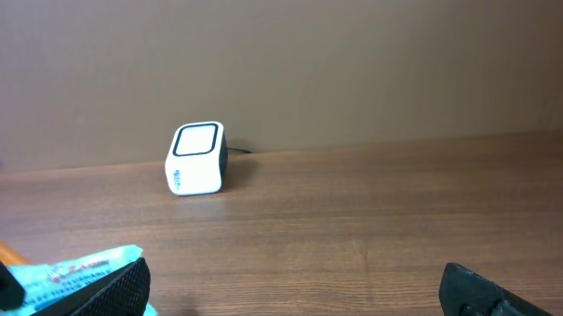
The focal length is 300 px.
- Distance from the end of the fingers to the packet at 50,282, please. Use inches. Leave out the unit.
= 9.0
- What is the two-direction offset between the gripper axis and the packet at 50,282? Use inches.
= left by 7.2 and down by 4.0
